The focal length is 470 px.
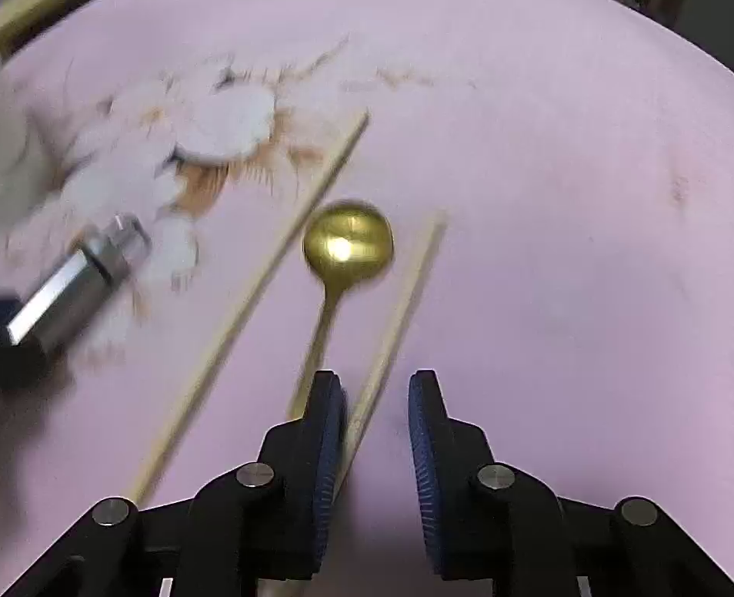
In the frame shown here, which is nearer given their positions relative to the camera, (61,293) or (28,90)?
(61,293)

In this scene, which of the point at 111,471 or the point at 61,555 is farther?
the point at 111,471

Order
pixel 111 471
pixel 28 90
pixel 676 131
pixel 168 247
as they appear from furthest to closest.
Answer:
pixel 28 90 > pixel 676 131 > pixel 168 247 > pixel 111 471

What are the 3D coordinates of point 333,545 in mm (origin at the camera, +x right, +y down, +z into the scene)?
(-8, 62, 108)

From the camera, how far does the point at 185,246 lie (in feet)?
0.516

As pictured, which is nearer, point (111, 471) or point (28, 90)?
point (111, 471)

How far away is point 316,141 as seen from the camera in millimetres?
182

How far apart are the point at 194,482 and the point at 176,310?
0.056m

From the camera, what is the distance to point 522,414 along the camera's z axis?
0.124 meters

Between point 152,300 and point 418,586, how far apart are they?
0.118 meters

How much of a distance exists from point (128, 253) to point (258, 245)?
4.9cm

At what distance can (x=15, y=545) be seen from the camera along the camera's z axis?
101 millimetres

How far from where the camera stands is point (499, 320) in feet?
0.459

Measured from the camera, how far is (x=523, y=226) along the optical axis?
0.159 meters

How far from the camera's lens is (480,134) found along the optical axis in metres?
0.183

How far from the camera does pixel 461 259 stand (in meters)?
0.152

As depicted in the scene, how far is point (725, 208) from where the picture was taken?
0.537 ft

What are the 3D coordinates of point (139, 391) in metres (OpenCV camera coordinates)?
(-0.069, 0.029, 0.130)

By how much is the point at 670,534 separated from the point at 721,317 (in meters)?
0.111

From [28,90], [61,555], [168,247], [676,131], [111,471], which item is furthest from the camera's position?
[28,90]

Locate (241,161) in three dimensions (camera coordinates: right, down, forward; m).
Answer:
(-0.049, -0.053, 0.177)

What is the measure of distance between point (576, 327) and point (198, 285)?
122 mm

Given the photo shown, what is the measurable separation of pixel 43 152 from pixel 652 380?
25.9 centimetres
